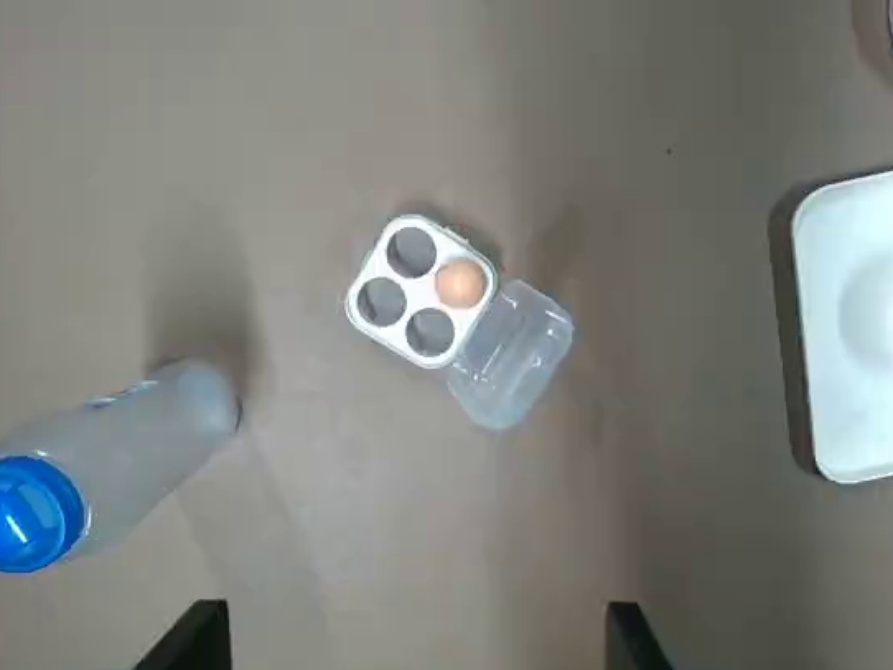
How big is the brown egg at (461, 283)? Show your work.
Real size ≈ 4.0 cm
Edges: (435, 283), (486, 283)
Apparent size = 486 - 435 = 51 px
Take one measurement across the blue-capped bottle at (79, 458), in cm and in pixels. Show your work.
Real size ≈ 8.3 cm
Edges: (60, 411), (114, 541)
Apparent size = √((114 - 60)² + (541 - 411)²) = 141 px
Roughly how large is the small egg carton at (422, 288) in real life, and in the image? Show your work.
Real size ≈ 10.5 cm
Edges: (386, 346), (455, 236)
Apparent size = √((455 - 386)² + (346 - 236)²) = 130 px
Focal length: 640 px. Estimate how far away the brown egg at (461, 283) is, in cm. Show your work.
Depth = focal length × real size / apparent size = 640 × 4.0 / 51 = 50.2 cm
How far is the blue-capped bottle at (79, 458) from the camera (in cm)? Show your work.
Depth = focal length × real size / apparent size = 640 × 8.3 / 141 = 37.7 cm
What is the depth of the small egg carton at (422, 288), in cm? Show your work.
Depth = focal length × real size / apparent size = 640 × 10.5 / 130 = 51.7 cm
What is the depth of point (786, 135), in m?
0.524
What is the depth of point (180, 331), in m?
0.556
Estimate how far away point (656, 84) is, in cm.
51.6
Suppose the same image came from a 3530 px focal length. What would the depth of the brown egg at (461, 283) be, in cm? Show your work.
Depth = focal length × real size / apparent size = 3530 × 4.0 / 51 = 276.9 cm
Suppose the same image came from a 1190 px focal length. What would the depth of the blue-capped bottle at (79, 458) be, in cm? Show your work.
Depth = focal length × real size / apparent size = 1190 × 8.3 / 141 = 70.0 cm
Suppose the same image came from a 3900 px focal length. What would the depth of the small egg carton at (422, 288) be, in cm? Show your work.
Depth = focal length × real size / apparent size = 3900 × 10.5 / 130 = 315.0 cm
